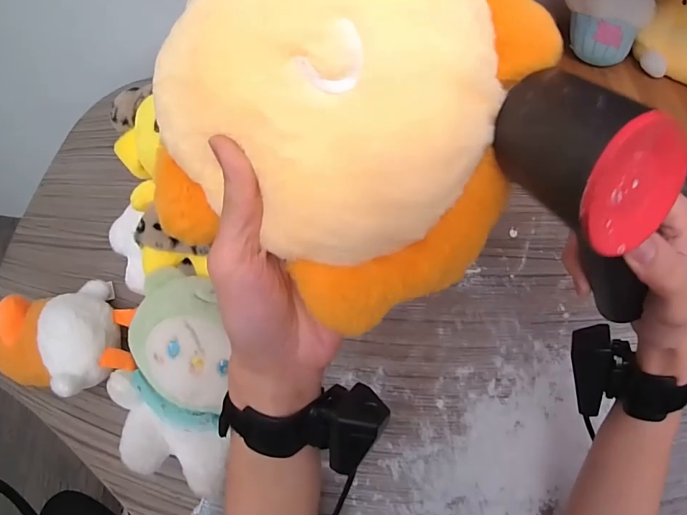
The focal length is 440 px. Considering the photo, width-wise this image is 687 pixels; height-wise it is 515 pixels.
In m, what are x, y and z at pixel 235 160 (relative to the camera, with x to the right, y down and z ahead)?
(-0.048, -0.041, 0.185)

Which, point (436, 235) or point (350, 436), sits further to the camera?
point (350, 436)

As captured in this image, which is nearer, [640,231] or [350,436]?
[640,231]

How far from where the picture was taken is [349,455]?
0.27 metres

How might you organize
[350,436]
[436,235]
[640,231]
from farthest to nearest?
[350,436] > [436,235] > [640,231]

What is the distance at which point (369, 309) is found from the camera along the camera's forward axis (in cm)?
21.9

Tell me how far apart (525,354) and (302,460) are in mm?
272

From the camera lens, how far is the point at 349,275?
212 mm

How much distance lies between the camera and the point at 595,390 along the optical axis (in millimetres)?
282

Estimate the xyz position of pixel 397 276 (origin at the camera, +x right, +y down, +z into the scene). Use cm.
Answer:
(2.6, 0.9, 21.0)

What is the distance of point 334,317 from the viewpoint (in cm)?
22.3

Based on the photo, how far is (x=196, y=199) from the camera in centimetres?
21.6

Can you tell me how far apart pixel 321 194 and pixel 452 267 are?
0.247 feet

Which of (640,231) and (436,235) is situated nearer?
(640,231)

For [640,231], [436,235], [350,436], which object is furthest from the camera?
[350,436]

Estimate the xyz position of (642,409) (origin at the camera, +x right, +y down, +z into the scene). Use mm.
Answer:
(197, 113, 238)

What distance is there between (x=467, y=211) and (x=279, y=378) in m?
0.14

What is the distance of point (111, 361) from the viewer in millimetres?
466

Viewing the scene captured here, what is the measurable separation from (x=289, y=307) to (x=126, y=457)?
29.9cm

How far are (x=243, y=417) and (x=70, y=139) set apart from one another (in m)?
0.84

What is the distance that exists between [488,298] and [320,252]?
1.066 feet

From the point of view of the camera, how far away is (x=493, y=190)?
0.19 m

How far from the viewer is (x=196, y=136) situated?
7.69 inches
